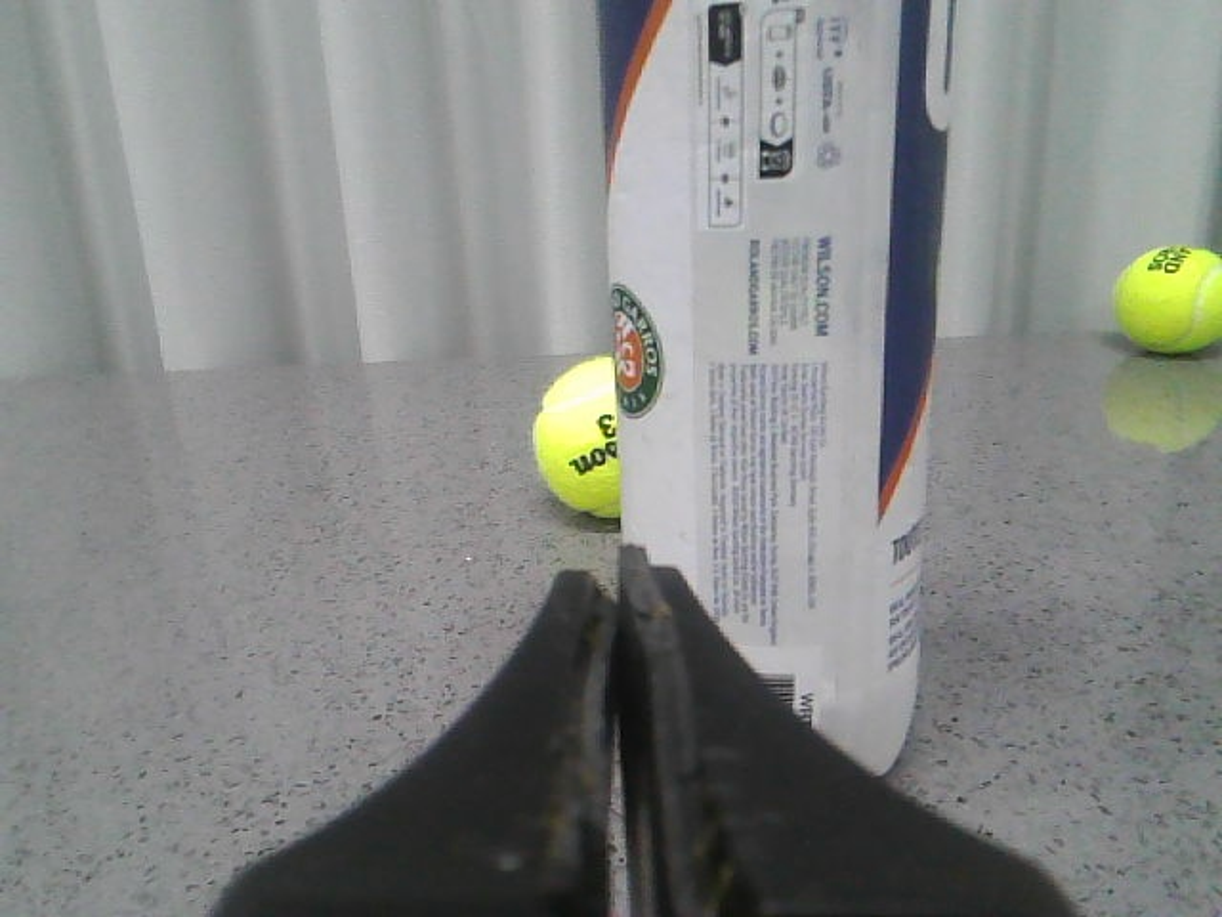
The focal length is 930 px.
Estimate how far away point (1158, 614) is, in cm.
30.7
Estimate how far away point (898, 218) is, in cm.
18.5
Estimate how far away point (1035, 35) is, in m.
0.614
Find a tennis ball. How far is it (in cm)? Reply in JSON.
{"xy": [1169, 295], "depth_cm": 55.7}
